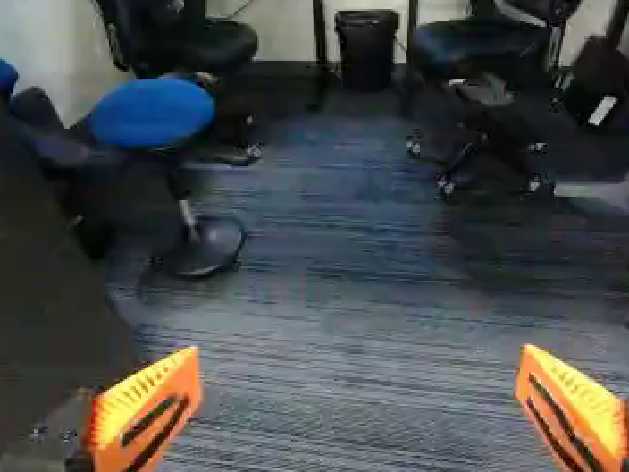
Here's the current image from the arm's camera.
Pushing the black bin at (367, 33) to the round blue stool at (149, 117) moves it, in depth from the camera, closer
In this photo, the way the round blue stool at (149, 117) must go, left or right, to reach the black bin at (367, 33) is right.
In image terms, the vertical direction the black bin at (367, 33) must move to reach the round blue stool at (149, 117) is down.
